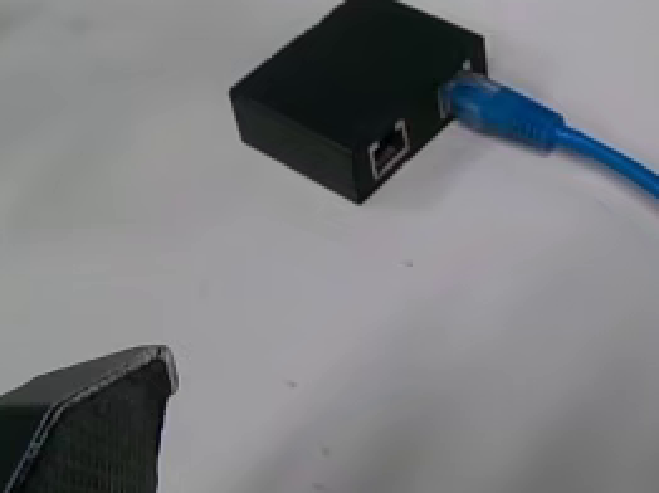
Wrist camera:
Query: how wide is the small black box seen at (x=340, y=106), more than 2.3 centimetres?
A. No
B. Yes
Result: B
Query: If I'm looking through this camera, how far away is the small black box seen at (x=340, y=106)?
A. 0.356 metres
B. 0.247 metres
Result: B
